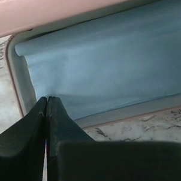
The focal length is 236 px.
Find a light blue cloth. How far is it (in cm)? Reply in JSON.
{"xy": [135, 63], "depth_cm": 14.6}
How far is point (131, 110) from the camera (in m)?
0.15
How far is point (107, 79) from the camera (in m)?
0.15
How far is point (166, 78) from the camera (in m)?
0.15
